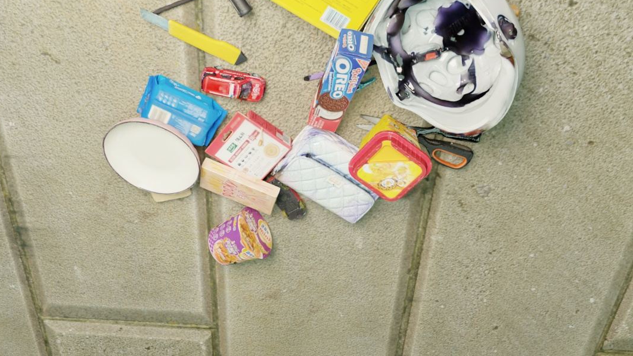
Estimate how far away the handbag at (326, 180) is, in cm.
105.3
